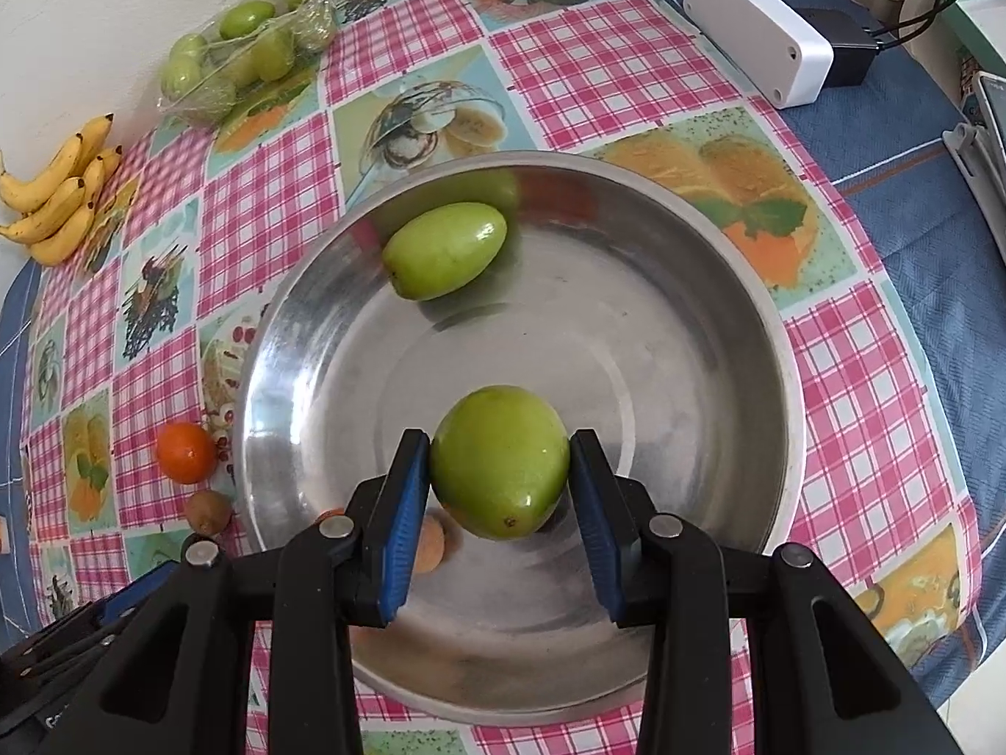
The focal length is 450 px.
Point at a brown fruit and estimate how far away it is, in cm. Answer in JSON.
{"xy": [209, 509], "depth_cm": 18.9}
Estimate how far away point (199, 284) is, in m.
0.269
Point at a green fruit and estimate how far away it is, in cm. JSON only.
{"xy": [498, 450], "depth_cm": 10.2}
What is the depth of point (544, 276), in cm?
20.4
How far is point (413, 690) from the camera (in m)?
0.130
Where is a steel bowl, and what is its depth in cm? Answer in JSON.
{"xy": [616, 303], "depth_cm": 19.2}
